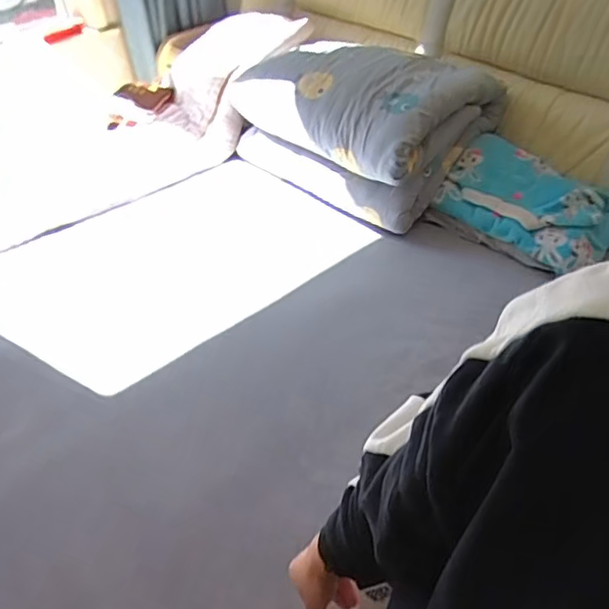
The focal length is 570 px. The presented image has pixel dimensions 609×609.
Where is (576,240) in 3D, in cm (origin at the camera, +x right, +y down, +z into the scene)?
(61.2, -14.5, 128.2)

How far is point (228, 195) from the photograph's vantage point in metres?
1.741

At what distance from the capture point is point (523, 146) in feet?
4.960

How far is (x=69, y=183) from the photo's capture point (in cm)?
216.2

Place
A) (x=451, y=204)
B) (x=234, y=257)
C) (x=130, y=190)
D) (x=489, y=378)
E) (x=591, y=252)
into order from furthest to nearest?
(x=130, y=190)
(x=234, y=257)
(x=451, y=204)
(x=591, y=252)
(x=489, y=378)

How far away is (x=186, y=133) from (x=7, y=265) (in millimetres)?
741

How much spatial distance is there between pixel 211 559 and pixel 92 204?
1.640 meters

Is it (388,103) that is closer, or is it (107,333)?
(388,103)

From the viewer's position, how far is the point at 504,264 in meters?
1.368

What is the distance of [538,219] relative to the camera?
1321 millimetres

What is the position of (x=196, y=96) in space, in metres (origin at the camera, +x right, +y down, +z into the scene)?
(-0.374, -0.718, 1.956)

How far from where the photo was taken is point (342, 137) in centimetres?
142.0

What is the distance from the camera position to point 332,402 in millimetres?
1138

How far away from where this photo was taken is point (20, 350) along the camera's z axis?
3.987 ft

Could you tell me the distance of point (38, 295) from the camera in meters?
1.624

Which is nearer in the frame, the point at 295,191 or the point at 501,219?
the point at 501,219

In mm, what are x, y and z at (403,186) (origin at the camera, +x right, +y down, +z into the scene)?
(244, -292, 1402)

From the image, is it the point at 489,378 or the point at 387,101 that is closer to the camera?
the point at 489,378

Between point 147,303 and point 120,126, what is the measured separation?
0.681m

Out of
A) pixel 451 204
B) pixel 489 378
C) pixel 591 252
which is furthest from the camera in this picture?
pixel 451 204

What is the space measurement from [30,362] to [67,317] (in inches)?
20.35

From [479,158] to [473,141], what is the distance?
0.060m

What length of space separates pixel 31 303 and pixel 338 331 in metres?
0.926
